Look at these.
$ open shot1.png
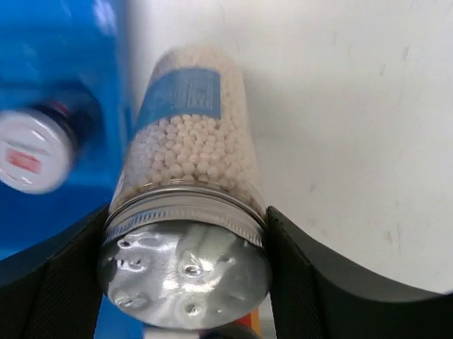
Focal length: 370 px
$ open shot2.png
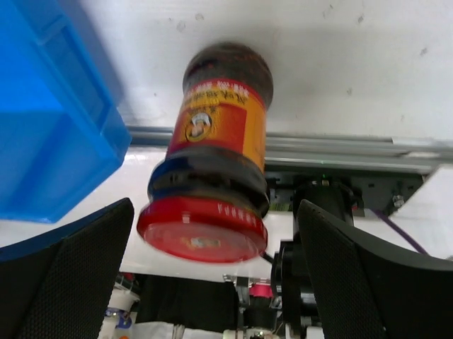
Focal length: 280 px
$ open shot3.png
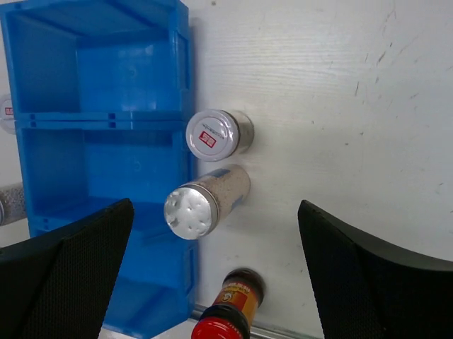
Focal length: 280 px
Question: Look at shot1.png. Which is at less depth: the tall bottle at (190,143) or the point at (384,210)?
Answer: the tall bottle at (190,143)

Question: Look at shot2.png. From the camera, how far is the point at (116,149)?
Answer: 22.0 centimeters

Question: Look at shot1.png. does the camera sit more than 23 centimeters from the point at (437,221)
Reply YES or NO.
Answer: YES

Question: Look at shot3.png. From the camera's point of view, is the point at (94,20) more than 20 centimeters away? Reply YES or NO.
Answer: YES

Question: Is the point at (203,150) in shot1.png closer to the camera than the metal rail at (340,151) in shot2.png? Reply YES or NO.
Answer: YES

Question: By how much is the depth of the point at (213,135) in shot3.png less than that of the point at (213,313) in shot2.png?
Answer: 47.4 centimeters

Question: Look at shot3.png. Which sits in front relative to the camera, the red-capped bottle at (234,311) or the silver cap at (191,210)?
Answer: the silver cap

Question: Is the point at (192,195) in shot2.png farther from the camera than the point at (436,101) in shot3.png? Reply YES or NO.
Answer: NO

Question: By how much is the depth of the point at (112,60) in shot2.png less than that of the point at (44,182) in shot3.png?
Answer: 21.7 centimeters

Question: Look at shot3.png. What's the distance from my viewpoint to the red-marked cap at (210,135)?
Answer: 31.8 centimeters

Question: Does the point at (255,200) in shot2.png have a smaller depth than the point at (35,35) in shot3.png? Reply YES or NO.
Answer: YES

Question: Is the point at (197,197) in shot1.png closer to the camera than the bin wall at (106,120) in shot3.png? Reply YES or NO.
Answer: YES

